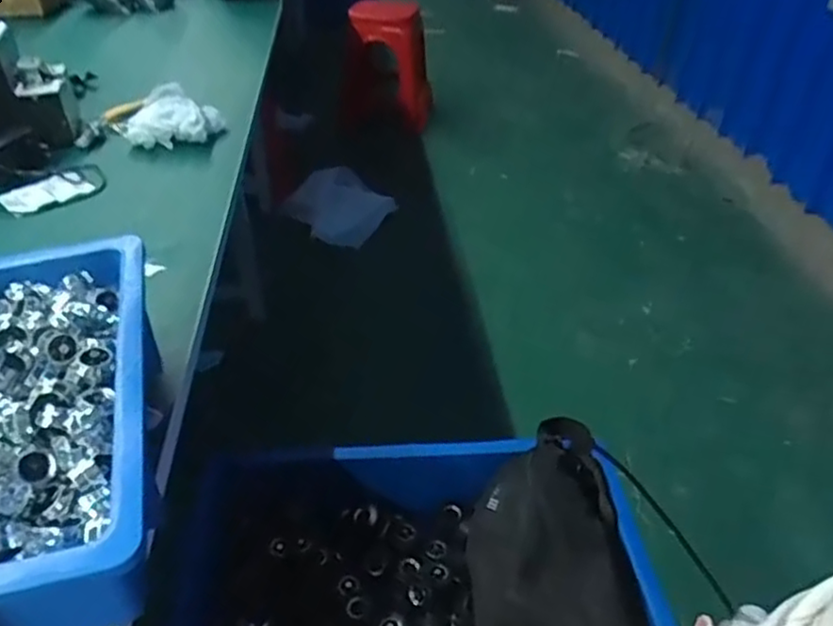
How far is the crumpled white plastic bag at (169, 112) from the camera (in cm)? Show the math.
Edge pixels: (112, 128), (227, 127)
Real size ≈ 16.7 cm
Size in the image = sqrt((227 - 112)^2 + (128 - 127)^2) = 115 px
Focal length ≈ 660 px
Depth = focal length * real size / size in the image = 660 * 16.7 / 115 = 95.8 cm
